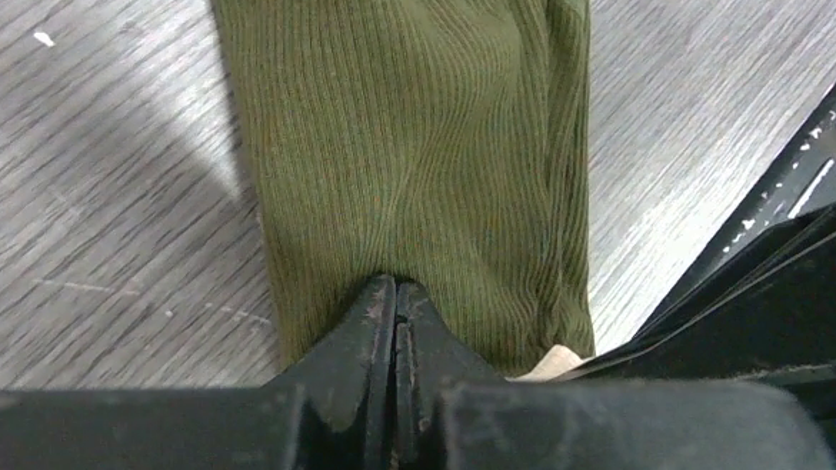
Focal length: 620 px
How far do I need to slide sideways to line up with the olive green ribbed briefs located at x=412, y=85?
Right: 0.5 cm.

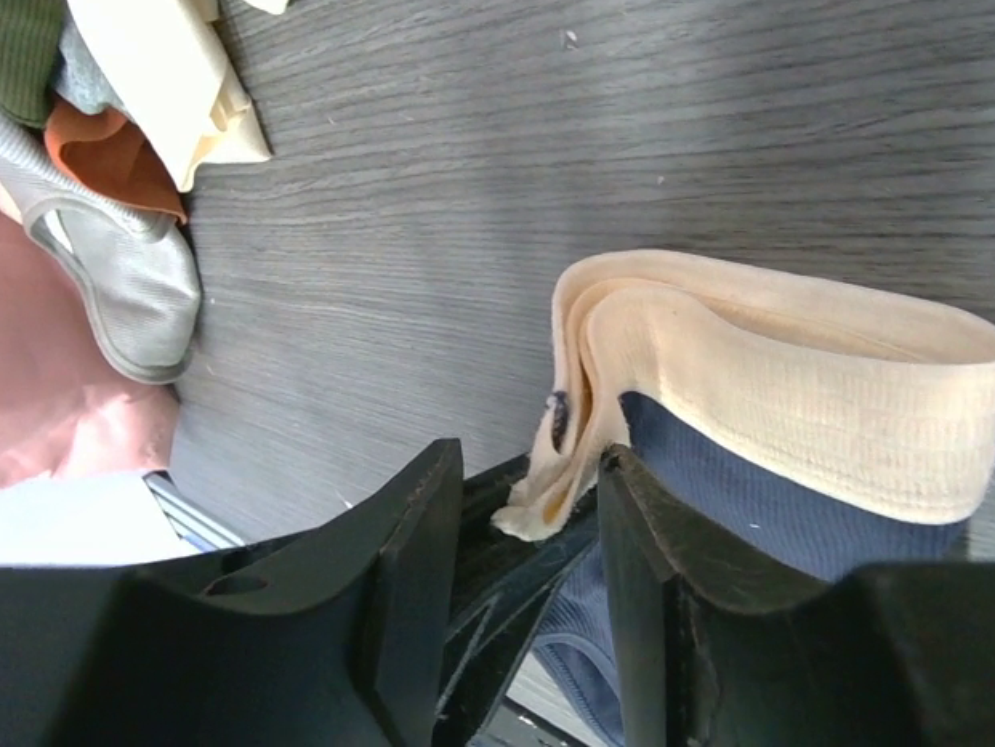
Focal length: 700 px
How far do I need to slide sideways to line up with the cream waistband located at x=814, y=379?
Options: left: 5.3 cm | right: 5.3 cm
right: 5.3 cm

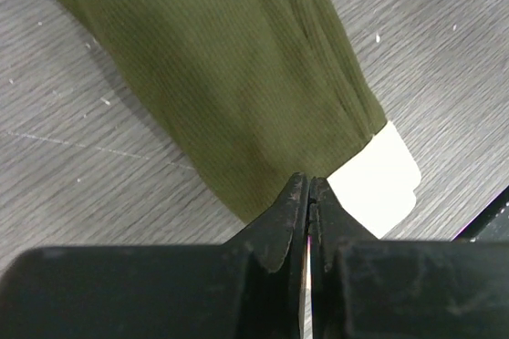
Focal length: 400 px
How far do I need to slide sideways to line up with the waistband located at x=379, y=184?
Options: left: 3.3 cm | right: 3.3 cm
right: 3.3 cm

